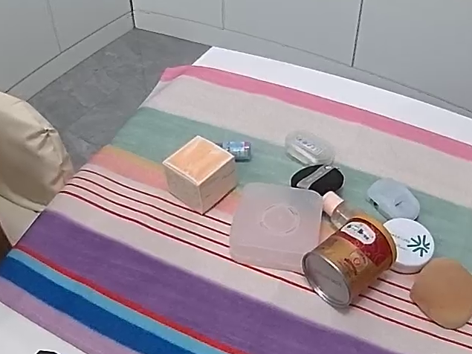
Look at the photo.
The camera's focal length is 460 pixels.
Should a claim that the small cube box at (x=202, y=172) takes up less space than the striped cloth at (x=131, y=277) be corrected?
no

Which would take more copies to span the length of a table: the striped cloth at (x=131, y=277) or the small cube box at (x=202, y=172)?
the small cube box

Where would the striped cloth at (x=131, y=277) land, bottom or top, once the image is given a quarter-turn counterclockwise?
bottom

